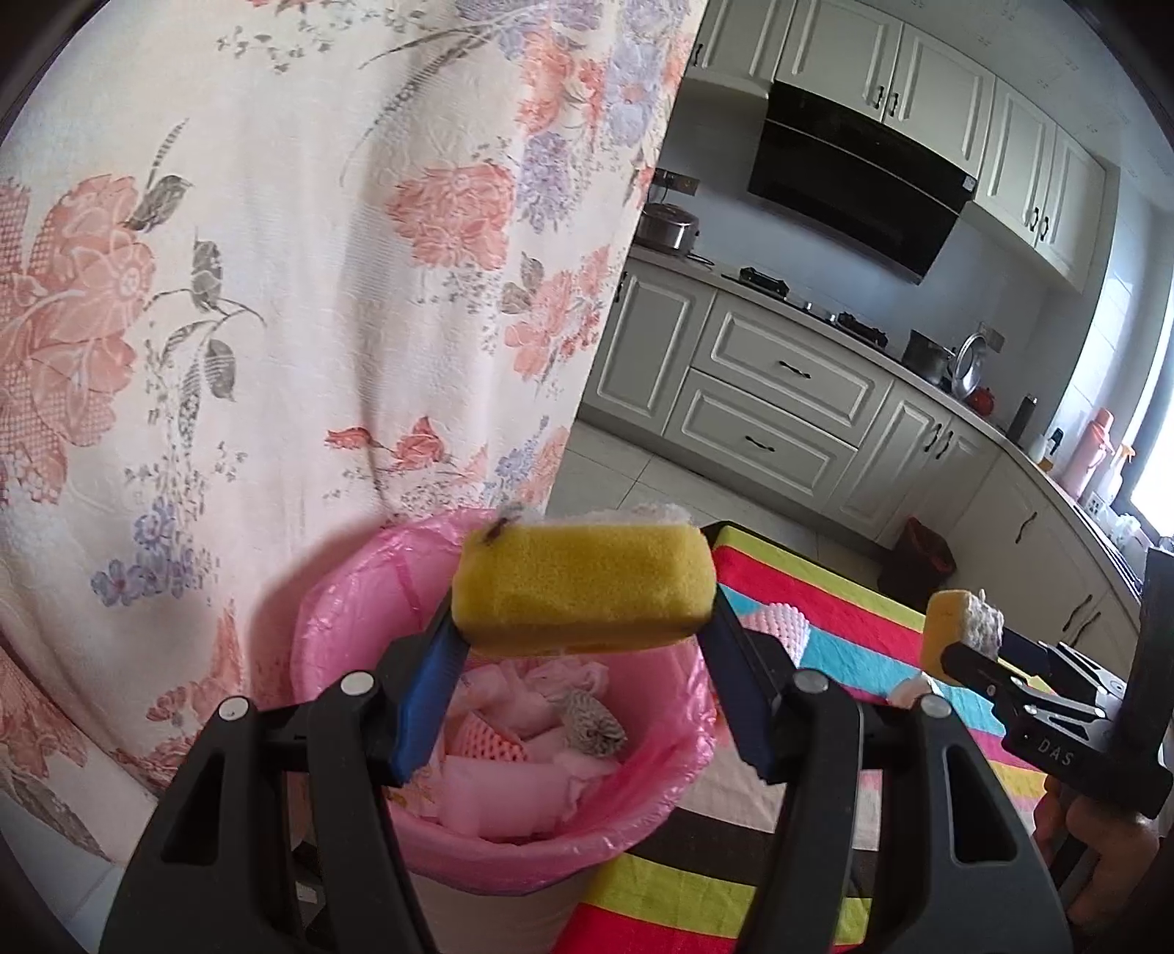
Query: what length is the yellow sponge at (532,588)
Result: 6 cm
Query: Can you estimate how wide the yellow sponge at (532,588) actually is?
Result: 3 cm
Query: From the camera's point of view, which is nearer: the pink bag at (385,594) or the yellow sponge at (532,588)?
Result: the yellow sponge
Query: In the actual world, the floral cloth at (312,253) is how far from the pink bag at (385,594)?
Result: 23 cm
